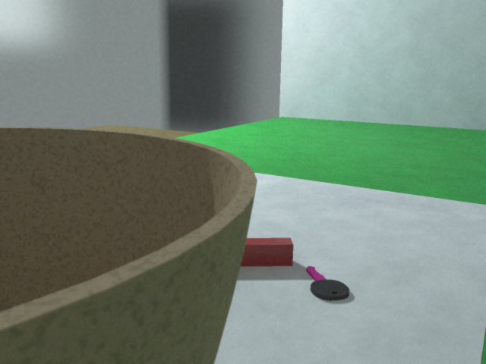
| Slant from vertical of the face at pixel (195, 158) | 9 degrees |
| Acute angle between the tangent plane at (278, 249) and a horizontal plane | 90 degrees |
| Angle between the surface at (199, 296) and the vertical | 9 degrees |
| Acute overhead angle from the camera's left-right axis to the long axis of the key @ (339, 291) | 77 degrees |
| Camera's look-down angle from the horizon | 14 degrees |
